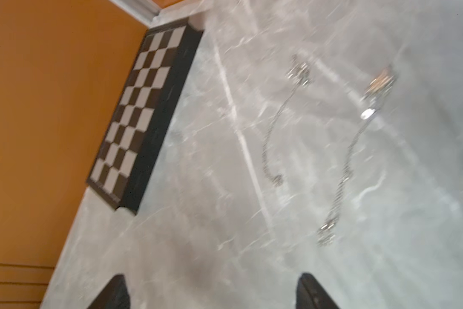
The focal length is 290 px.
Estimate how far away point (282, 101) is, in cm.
32.7
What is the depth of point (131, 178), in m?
0.45
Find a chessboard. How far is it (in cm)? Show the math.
Position in the image: (139, 124)
Edge pixels: (109, 204), (177, 21)
Apparent size = √((177 - 109)² + (204 - 21)²) = 195 px
Actual size ≈ 31.1 cm
Depth = focal length × actual size / apparent size = 290 × 31.1 / 195 = 46.3 cm
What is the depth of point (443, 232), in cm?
19.0
